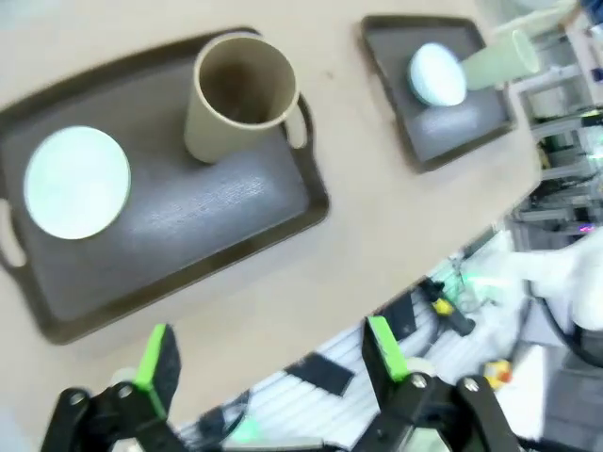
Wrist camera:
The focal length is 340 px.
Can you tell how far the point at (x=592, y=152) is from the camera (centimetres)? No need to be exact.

The point at (x=592, y=152) sits about 142 centimetres away.

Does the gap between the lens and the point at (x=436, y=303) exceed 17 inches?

Yes.

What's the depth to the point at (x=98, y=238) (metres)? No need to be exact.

I'd estimate 0.34 metres.

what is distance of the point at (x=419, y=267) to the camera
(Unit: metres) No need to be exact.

Somewhere near 0.54 metres.

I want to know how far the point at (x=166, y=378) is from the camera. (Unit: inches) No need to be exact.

Looks like 4 inches.

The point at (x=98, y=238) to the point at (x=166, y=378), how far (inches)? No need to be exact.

They're about 12 inches apart.

